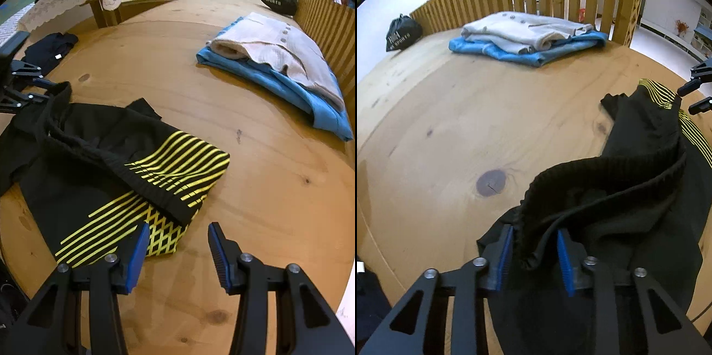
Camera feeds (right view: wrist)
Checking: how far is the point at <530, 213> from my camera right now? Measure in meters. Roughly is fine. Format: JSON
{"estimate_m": 0.12}
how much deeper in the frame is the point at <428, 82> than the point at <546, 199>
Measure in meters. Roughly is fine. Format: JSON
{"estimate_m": 0.16}
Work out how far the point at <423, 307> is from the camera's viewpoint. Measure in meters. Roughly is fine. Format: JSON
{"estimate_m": 0.04}
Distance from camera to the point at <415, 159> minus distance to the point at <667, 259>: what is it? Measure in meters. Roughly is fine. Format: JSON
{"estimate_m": 0.08}
